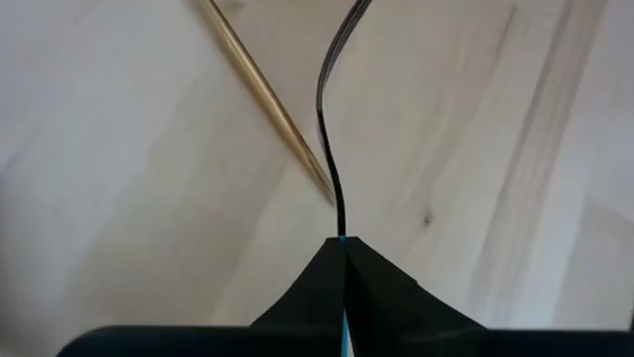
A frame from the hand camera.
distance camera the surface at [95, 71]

13.0 cm

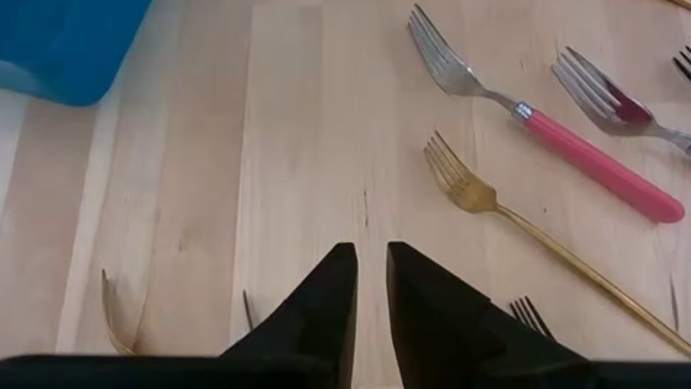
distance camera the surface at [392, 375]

24.7 cm

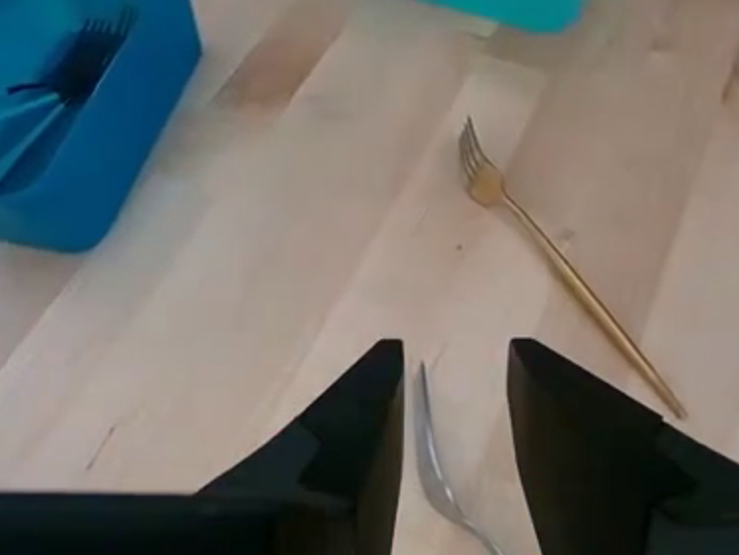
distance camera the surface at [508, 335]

30.5 cm

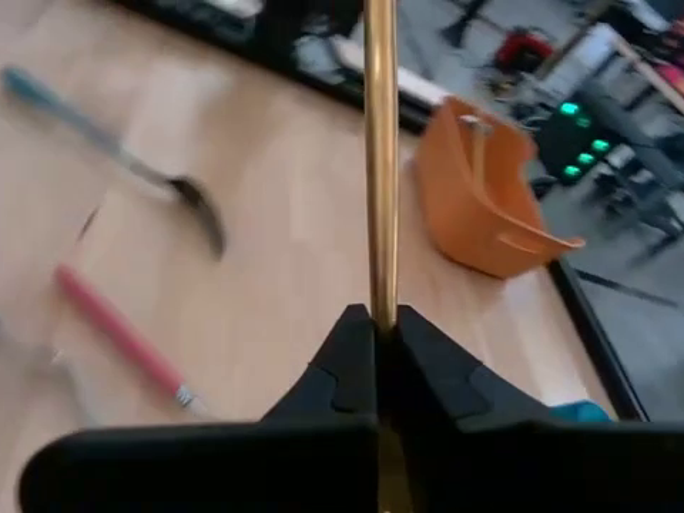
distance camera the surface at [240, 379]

27.7 cm

